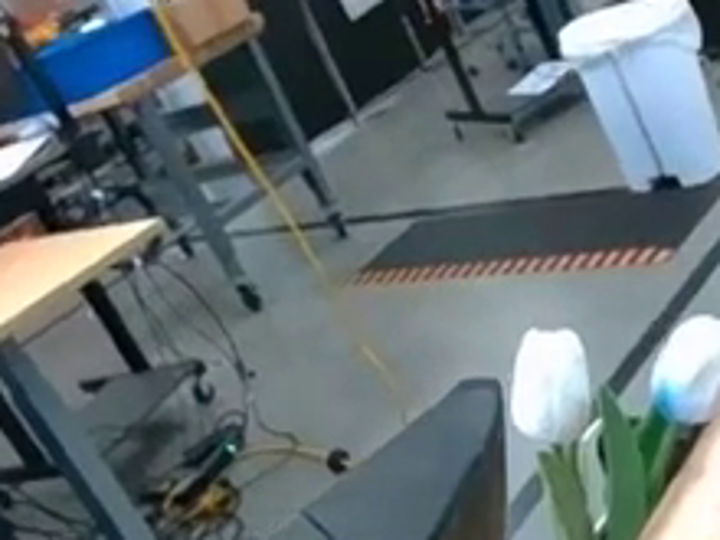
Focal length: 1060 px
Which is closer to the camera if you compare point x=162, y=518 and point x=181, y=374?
point x=162, y=518
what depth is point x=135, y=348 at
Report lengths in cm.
382
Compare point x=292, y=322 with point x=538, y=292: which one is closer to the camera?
point x=538, y=292
